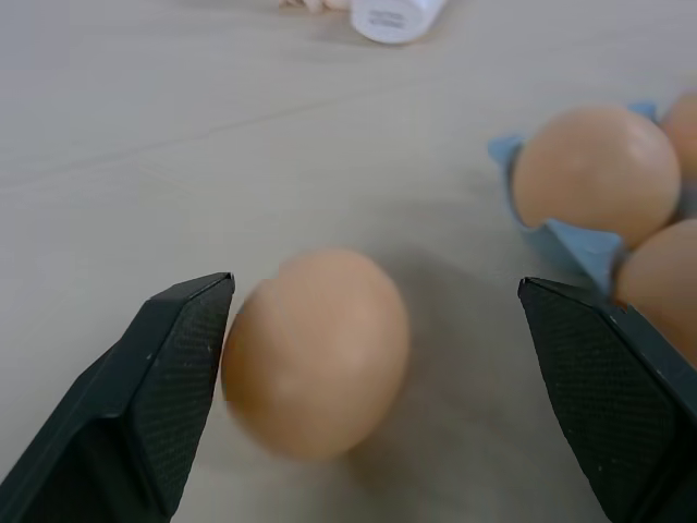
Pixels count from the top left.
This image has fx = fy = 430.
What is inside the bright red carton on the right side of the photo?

The carton on the right is blue rather than red, and it holds brown eggs.

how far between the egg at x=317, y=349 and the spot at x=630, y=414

0.05 m

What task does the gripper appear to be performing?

The gripper appears to be positioned to pick up or release an egg.

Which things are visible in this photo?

Brown eggs, a blue carton, black gripper fingers, a pale surface and a partly visible white object

